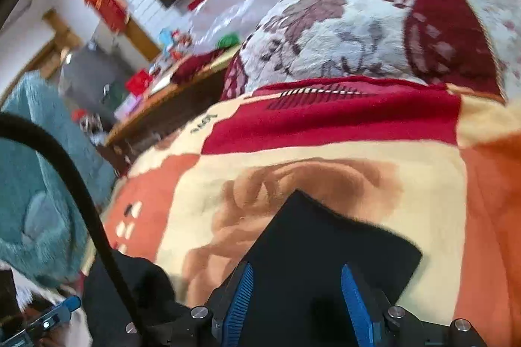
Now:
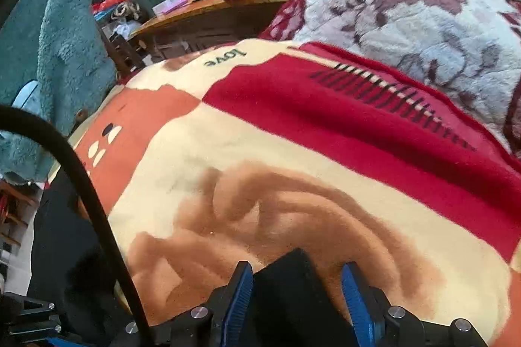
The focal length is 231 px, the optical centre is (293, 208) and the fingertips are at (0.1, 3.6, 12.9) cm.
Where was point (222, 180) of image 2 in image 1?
[236, 184]
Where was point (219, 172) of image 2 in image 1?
[232, 181]
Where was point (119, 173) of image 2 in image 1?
[155, 225]
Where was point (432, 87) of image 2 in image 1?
[350, 76]
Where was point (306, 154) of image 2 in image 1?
[282, 151]
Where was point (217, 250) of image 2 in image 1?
[248, 226]
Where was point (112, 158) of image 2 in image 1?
[144, 222]
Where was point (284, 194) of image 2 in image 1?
[277, 171]
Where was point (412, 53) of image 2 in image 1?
[326, 61]
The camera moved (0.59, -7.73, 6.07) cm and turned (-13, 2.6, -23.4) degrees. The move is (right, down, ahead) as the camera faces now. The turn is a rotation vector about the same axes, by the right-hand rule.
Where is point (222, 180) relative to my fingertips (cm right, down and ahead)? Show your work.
In image 1: (236, 184)
Lens distortion: small
With the camera's turn undone = (236, 184) rotated by (13, -2.6, 23.4) degrees = (248, 105)
Disparity in y = 105 − 180 = -75 px
Pixels from centre = 105 − 208 = -103 px
Depth = (focal length × move down − pixels from centre × move ahead) / disparity = (231 × (-7.73) − (-103) × 6.07) / (-75) = (-1785.63 − (-625.21)) / (-75) = -1160.42 / (-75) = 15.5 cm
Right of the camera ≈ -5.0 cm
Down from the camera ≈ -2.0 cm
Offset = (right, down, depth) − fingertips = (-5.0, -2.0, 15.5) − (0.1, 3.6, 12.9) = (-5.1, -5.6, 2.6) cm
Between the fingers? no
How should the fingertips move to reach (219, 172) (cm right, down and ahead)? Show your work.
In image 1: (232, 181)
Lens distortion: small
With the camera's turn undone = (232, 181) rotated by (13, -2.6, 23.4) degrees = (245, 100)
Disparity in y = 100 − 172 = -72 px
Pixels from centre = 100 − 208 = -108 px
Depth = (focal length × move down − pixels from centre × move ahead) / disparity = (231 × (-7.73) − (-108) × 6.07) / (-72) = (-1785.63 − (-655.56)) / (-72) = -1130.07 / (-72) = 15.7 cm
Right of the camera ≈ -5.3 cm
Down from the camera ≈ -2.6 cm
Offset = (right, down, depth) − fingertips = (-5.3, -2.6, 15.7) − (0.1, 3.6, 12.9) = (-5.4, -6.2, 2.8) cm
Between the fingers? no
